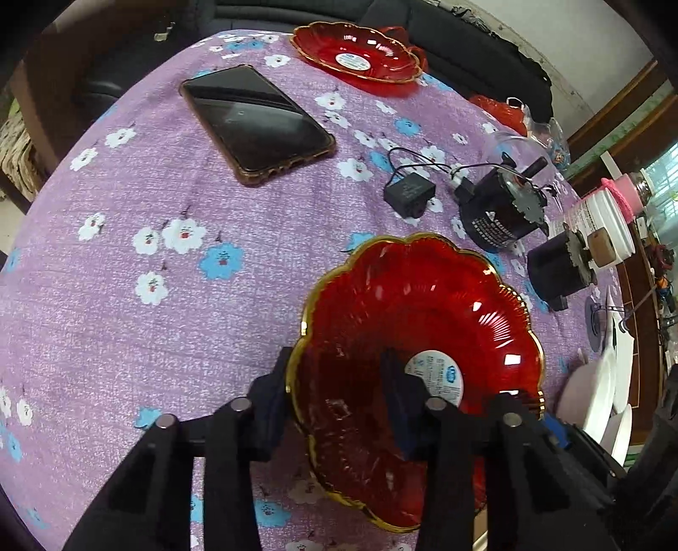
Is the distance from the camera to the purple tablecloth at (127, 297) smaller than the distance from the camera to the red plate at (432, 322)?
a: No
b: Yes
b: Yes
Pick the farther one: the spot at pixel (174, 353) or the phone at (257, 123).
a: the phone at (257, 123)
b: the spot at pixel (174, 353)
a: the phone at (257, 123)
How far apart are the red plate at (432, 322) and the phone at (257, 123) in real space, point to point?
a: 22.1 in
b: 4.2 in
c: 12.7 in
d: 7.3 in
d: 7.3 in
